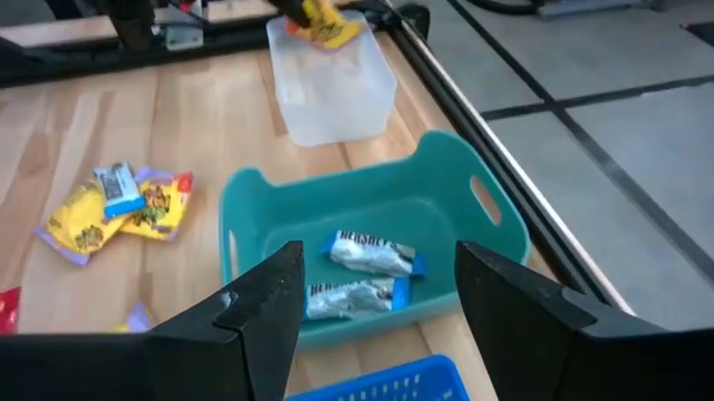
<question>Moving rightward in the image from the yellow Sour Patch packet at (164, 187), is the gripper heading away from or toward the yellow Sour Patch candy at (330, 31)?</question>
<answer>toward</answer>
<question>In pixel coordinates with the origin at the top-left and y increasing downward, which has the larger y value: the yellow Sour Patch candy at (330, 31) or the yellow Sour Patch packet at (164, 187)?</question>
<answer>the yellow Sour Patch packet</answer>
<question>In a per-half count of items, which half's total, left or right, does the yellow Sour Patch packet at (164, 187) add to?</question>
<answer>left</answer>
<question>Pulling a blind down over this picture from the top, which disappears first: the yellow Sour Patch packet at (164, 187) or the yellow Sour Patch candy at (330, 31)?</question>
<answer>the yellow Sour Patch candy</answer>
